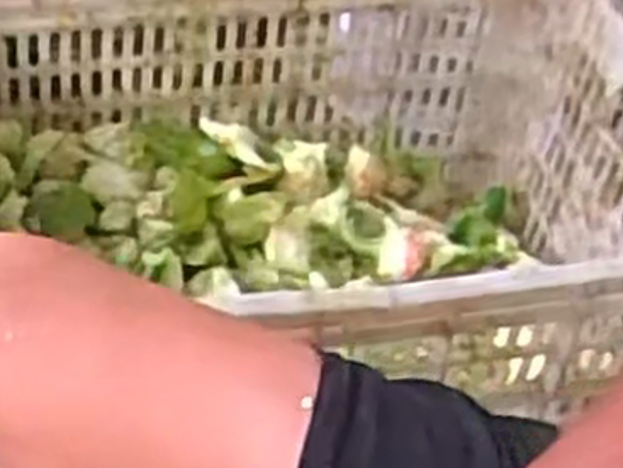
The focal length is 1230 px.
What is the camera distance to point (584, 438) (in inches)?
16.72

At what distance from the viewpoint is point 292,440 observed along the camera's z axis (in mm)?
516

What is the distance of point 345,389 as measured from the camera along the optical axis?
0.523 m

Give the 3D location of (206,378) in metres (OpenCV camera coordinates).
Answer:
(-0.045, 0.062, 0.523)

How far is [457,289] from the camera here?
71.7 centimetres

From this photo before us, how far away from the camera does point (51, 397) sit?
0.511 metres

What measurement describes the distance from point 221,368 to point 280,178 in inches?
19.09

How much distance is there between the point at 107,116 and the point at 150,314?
19.60 inches

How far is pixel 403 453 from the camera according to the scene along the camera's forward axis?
515mm

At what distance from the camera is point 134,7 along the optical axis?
93.1 centimetres

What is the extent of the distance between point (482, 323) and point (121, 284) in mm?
272

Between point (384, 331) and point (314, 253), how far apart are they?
0.237 m

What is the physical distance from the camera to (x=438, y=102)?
3.522 ft

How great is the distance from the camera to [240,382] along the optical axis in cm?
52.5

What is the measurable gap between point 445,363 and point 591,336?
0.090 metres

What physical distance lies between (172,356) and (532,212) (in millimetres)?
587

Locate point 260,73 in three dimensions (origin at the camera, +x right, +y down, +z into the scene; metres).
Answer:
(-0.042, -0.129, 1.009)

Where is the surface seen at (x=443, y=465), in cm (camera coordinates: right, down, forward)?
(5.5, 9.7, 52.1)
